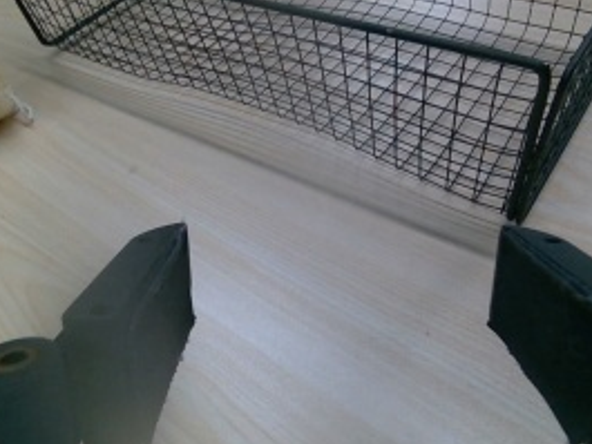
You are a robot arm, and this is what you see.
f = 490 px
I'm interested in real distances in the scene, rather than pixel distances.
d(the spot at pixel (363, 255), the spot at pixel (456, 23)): 19.3 centimeters
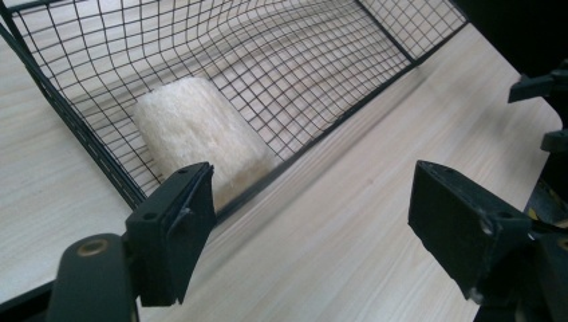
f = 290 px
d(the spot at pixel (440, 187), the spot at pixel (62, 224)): 20.6 centimeters
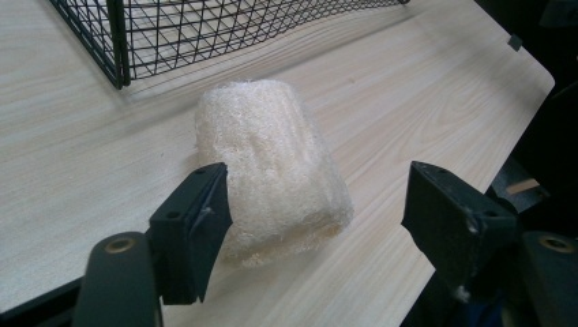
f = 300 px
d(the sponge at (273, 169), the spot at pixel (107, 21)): 16.7 centimeters
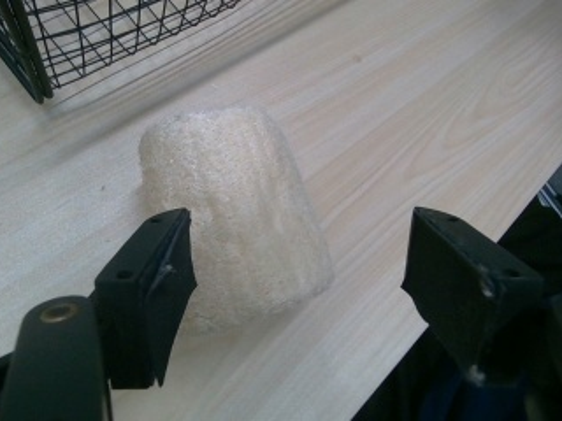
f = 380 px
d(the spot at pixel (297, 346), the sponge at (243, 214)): 9.1 centimeters
